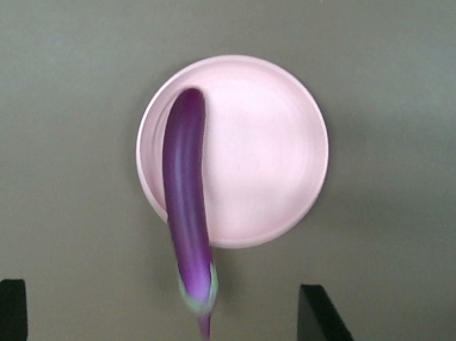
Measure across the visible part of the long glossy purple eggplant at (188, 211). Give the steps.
True span ~ 21.8 cm
Edge pixels: (181, 94), (195, 314)
Apparent span = sqrt((195 - 181)**2 + (314 - 94)**2) = 220 px
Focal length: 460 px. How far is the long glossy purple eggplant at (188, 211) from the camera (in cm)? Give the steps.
Distance from the camera = focal length * true span / apparent span = 460 * 21.8 / 220 = 45.6 cm
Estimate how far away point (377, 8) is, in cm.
48.3
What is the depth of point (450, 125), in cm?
49.2
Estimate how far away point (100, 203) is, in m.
0.517
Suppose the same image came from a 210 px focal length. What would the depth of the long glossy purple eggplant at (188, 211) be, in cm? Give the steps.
Distance from the camera = focal length * true span / apparent span = 210 * 21.8 / 220 = 20.8 cm
